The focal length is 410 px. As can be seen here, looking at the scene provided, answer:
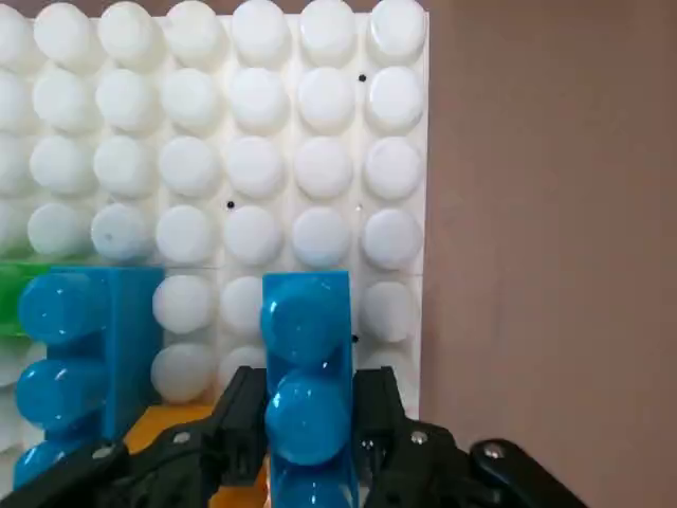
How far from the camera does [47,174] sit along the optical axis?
191mm

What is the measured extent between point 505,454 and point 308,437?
1.95 inches

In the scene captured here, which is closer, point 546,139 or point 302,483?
point 302,483

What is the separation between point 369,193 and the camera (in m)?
0.188

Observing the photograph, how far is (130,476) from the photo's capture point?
0.292 feet

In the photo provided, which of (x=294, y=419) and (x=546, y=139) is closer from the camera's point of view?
(x=294, y=419)

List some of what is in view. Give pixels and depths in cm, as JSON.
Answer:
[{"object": "blue block", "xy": [306, 360], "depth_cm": 11.3}]

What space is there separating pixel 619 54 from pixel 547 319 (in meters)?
0.141

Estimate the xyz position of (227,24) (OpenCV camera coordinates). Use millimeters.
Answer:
(-54, -111, 192)

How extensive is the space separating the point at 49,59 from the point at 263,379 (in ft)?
0.647

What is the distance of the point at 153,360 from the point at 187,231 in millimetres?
61

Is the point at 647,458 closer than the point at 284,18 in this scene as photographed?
No

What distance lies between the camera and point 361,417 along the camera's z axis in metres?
0.112

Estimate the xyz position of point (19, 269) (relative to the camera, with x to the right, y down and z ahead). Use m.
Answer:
(-0.132, 0.004, 0.166)

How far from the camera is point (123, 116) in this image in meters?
0.190

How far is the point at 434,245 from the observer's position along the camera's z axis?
8.43 inches

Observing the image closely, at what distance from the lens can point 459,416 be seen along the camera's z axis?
0.213 metres

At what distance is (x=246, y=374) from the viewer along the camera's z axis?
13.5cm
